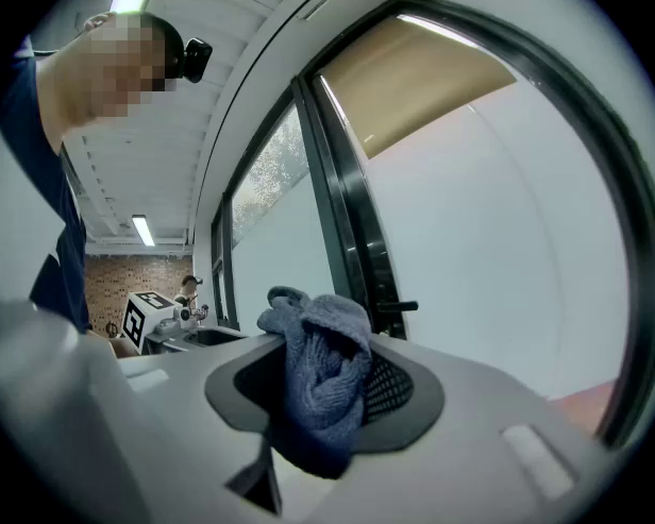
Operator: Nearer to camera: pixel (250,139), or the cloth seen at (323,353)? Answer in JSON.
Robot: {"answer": "cloth seen at (323,353)"}
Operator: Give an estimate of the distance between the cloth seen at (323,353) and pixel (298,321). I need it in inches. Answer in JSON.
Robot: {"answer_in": 1.0}
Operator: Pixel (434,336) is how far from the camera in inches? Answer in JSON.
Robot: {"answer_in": 14.3}
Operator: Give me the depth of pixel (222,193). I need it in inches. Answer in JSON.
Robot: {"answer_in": 71.0}
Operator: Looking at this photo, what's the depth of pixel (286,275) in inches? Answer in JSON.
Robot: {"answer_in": 34.0}
